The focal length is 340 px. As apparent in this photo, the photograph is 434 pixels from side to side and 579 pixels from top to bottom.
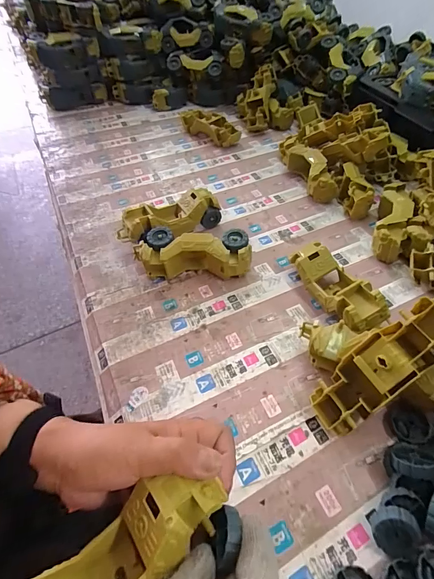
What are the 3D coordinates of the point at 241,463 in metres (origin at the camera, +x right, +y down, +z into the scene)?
(0.027, 0.174, 0.364)

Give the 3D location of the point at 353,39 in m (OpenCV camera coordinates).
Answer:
(0.405, -0.739, 0.933)

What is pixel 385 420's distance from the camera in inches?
14.86

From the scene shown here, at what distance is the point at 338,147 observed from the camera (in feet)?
2.069

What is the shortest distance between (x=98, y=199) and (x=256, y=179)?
12.74 inches

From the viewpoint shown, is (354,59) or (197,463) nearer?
(197,463)

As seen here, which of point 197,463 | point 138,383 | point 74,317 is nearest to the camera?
point 197,463

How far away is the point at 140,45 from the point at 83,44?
0.147 m

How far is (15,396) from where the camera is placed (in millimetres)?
321

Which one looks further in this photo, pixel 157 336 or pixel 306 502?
pixel 157 336

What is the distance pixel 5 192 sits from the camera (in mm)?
2006

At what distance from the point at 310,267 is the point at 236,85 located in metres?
0.704

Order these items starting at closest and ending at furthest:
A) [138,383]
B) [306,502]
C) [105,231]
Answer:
[306,502]
[138,383]
[105,231]

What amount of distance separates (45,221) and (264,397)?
5.769ft

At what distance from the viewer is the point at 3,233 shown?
1.773 meters

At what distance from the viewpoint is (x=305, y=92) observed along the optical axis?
87.6 cm

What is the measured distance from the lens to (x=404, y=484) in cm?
32.1

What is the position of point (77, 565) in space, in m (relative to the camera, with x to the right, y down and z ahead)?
(-0.094, 0.188, 0.261)

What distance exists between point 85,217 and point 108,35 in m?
0.602

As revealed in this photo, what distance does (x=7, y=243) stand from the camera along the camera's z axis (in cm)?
170.8

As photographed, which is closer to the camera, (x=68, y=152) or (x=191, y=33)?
(x=68, y=152)

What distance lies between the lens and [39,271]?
5.110ft

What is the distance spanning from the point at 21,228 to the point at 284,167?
1.543 meters
